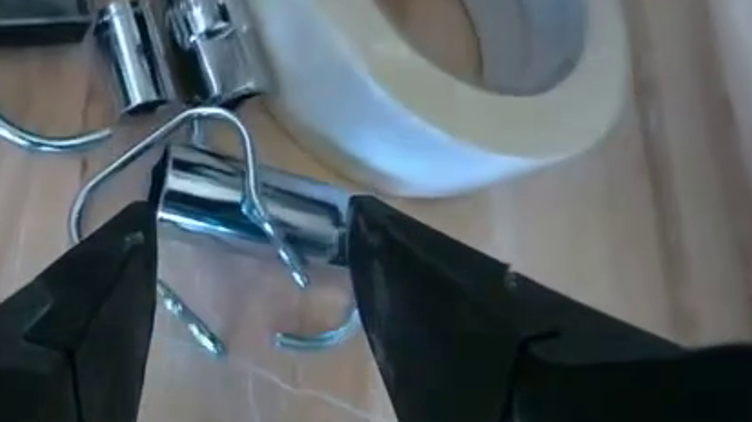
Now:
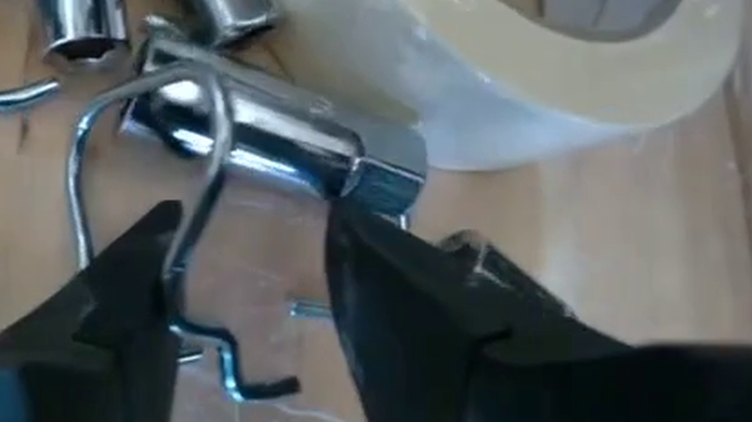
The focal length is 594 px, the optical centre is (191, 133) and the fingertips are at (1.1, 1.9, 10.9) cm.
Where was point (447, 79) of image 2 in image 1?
[399, 126]
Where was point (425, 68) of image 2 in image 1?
[381, 119]
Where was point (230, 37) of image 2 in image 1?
[232, 98]
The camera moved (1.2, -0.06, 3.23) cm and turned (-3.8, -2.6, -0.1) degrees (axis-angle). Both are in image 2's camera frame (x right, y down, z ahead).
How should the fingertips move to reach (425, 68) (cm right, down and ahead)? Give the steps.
Match in image 1: (381, 119)
Lens distortion: small, but the parallax is too slight for a reliable depth
Depth by eye ≈ 10.6 cm
Right of the camera = (x - centre x) × depth / focal length = (425 - 191) × 10.6 / 594 = 4.2 cm
Down from the camera = (y - centre y) × depth / focal length = (68 - 133) × 10.6 / 594 = -1.2 cm
Offset = (right, down, depth) - fingertips = (4.2, -1.2, 10.6) - (1.1, 1.9, 10.9) = (3.1, -3.1, -0.3) cm
Is that point where the fingertips would close? no
